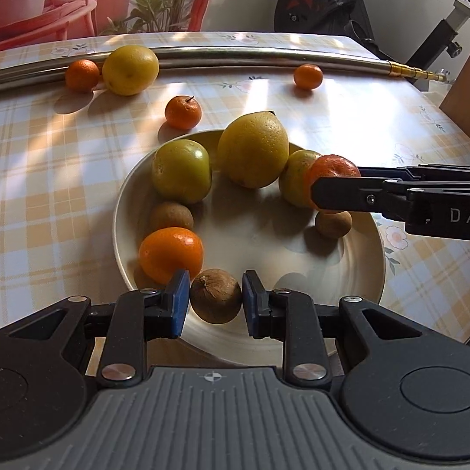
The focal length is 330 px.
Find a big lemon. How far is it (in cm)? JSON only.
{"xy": [253, 150], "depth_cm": 23.5}
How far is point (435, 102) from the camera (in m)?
0.58
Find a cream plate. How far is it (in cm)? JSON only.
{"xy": [363, 266], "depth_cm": 22.5}
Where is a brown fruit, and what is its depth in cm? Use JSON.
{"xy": [217, 295], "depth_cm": 13.4}
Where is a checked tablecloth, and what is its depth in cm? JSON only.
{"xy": [3, 210], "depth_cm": 21.4}
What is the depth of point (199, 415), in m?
0.05
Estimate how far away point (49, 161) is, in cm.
25.3
